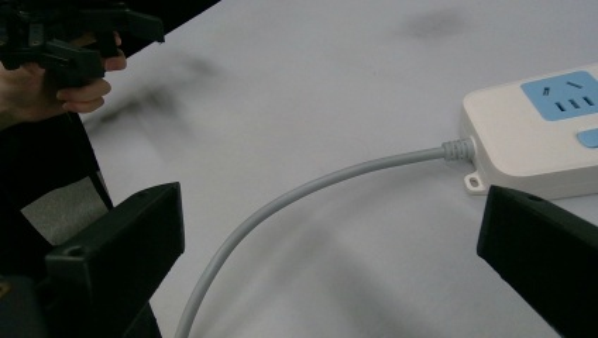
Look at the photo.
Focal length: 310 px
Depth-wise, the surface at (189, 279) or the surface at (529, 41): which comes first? the surface at (189, 279)
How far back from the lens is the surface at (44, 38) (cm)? about 25.8 cm
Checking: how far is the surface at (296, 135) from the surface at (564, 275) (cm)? about 21.2 cm
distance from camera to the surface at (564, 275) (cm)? about 6.6 cm
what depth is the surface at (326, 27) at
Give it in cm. about 36.5 cm
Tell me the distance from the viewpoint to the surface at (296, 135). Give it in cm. about 26.3 cm
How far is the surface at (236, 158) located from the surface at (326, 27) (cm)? about 20.5 cm
